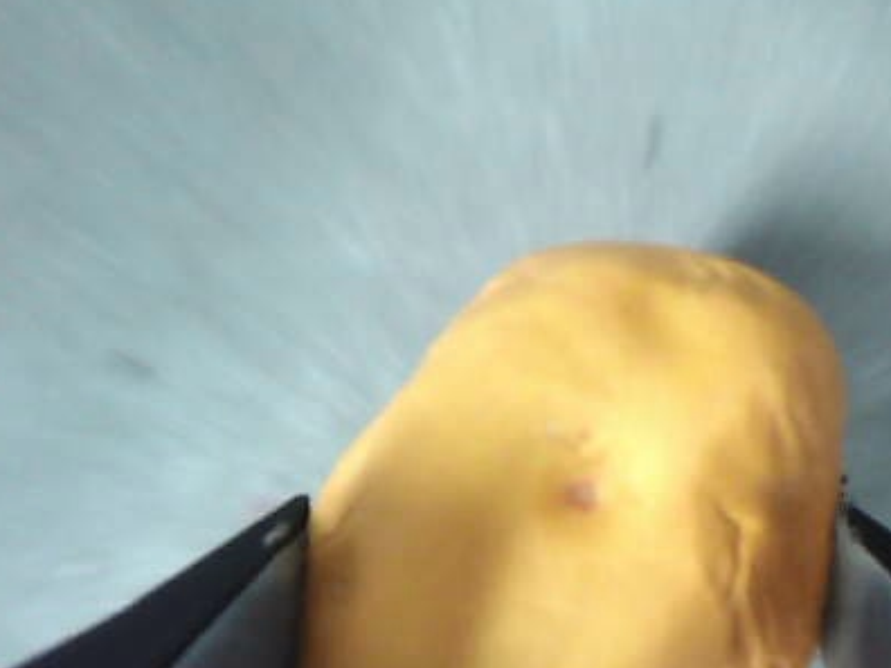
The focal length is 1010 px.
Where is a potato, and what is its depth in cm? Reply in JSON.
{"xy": [570, 556], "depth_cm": 10.2}
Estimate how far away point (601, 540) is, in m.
0.10
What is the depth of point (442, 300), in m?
0.21
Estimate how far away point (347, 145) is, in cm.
21.6
